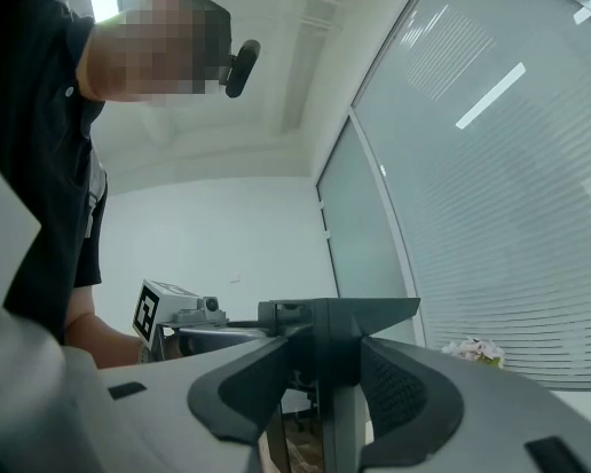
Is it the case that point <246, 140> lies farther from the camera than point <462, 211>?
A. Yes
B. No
A
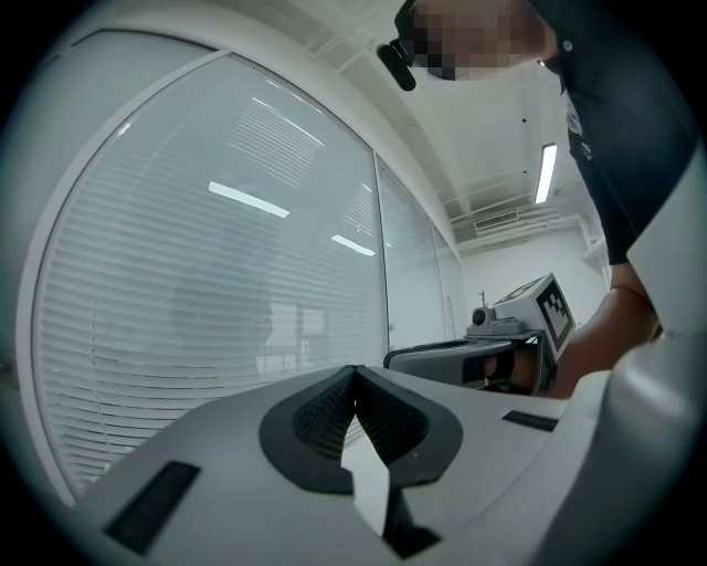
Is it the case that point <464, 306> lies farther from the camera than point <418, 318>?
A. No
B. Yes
B
